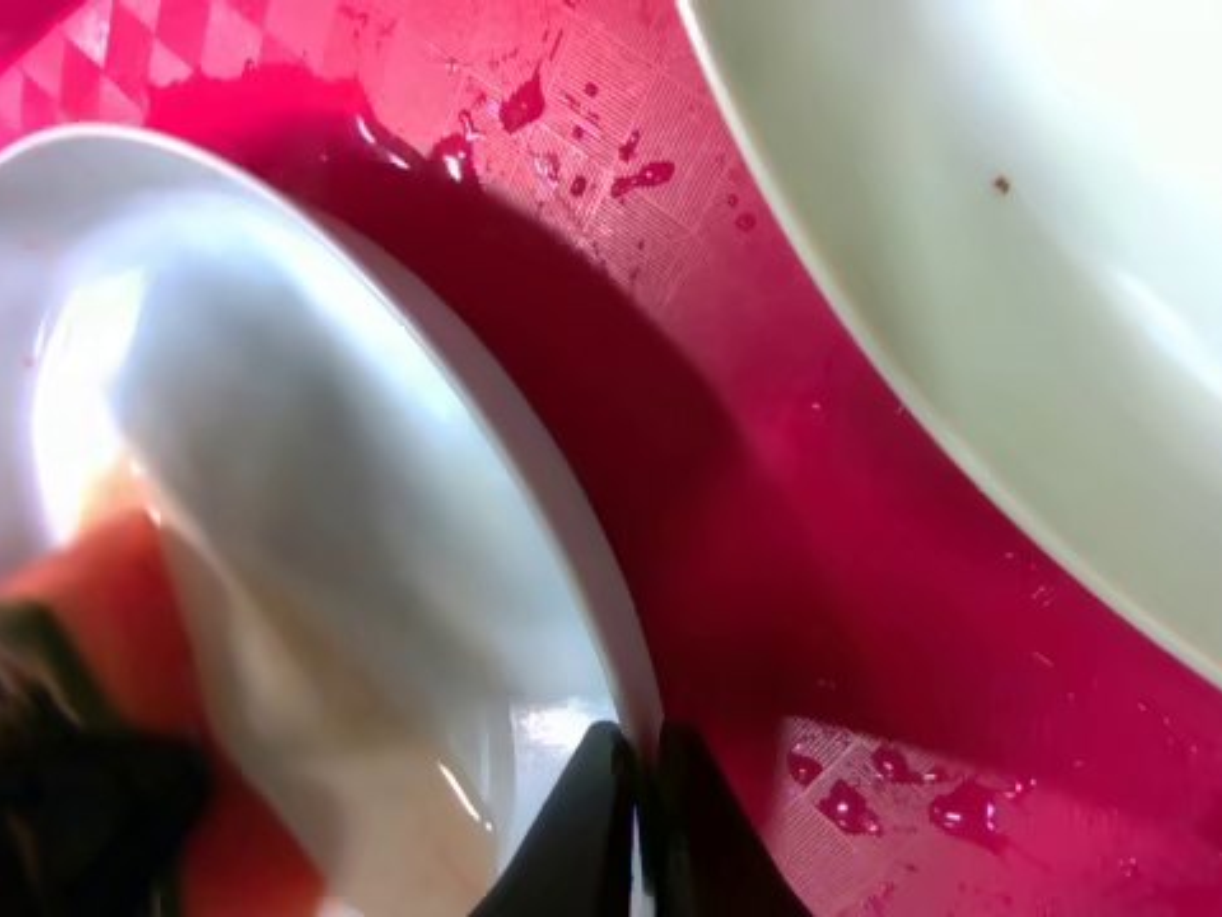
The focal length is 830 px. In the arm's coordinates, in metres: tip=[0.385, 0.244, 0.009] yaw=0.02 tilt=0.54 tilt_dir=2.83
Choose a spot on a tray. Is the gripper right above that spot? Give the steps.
Tray: at (856, 635)
Where the gripper would land: (704, 691)
Error right in the image ≈ 0.019 m
Error up in the image ≈ 0.013 m
Image right, in the arm's axes = (cos(yaw), sin(yaw)) = (cos(0.02), sin(0.02)) = (1.000, 0.020)
Image up, in the arm's axes = (-sin(yaw), cos(yaw)) = (-0.020, 1.000)
Move = error right × image right + error up × image up = 0.019 × (1.000, 0.020) + 0.013 × (-0.020, 1.000) = (0.019, 0.013) m
Goal = tip + move = (0.385, 0.244) + (0.019, 0.013) = (0.404, 0.257) m
Distance to move = √(0.019² + 0.013²) = 0.023 m
Lined up (within 0.02 m)? 0.023 ≥ 0.02, so no
